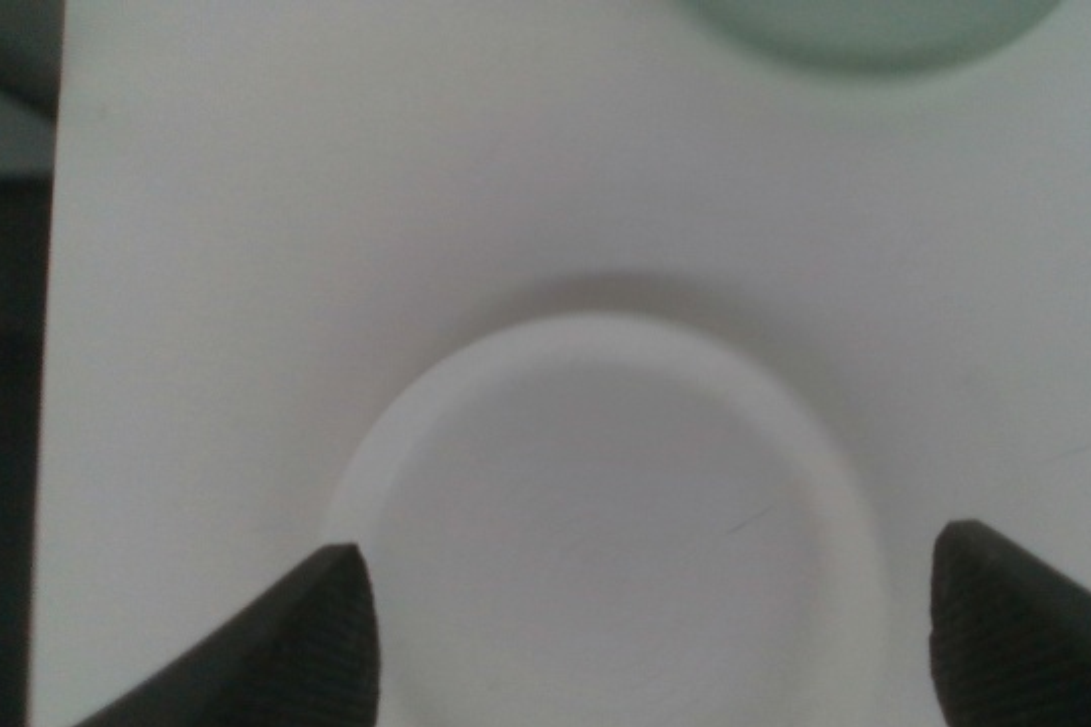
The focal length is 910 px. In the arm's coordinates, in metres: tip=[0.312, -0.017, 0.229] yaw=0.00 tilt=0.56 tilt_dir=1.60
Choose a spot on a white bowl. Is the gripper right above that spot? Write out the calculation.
White bowl: at (614, 529)
Going straight down, the gripper lands at: (667, 554)
Error right in the picture ≈ -0.018 m
Error up in the picture ≈ 0.010 m
Picture right, in the arm's axes = (cos(yaw), sin(yaw)) = (cos(0.00), sin(0.00)) = (1.000, 0.000)
Picture up, in the arm's axes = (-sin(yaw), cos(yaw)) = (0.000, 1.000)
Move = error right × picture right + error up × picture up = -0.018 × (1.000, 0.000) + 0.010 × (0.000, 1.000) = (-0.018, 0.010) m
New position = tip + move = (0.312, -0.017) + (-0.018, 0.010) = (0.294, -0.007) m
Length of the move = √((-0.018)² + 0.010²) = 0.021 m
Lined up (within 0.02 m)? 0.021 ≥ 0.02, so no
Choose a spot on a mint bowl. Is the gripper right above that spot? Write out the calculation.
Mint bowl: at (863, 31)
Going straight down, the gripper lands at: (667, 554)
Error right in the picture ≈ 0.082 m
Error up in the picture ≈ 0.189 m
Picture right, in the arm's axes = (cos(yaw), sin(yaw)) = (cos(0.00), sin(0.00)) = (1.000, 0.000)
Picture up, in the arm's axes = (-sin(yaw), cos(yaw)) = (0.000, 1.000)
Move = error right × picture right + error up × picture up = 0.082 × (1.000, 0.000) + 0.189 × (0.000, 1.000) = (0.082, 0.189) m
New position = tip + move = (0.312, -0.017) + (0.082, 0.189) = (0.394, 0.172) m
Length of the move = √(0.082² + 0.189²) = 0.206 m
Lined up (within 0.02 m)? 0.206 ≥ 0.02, so no
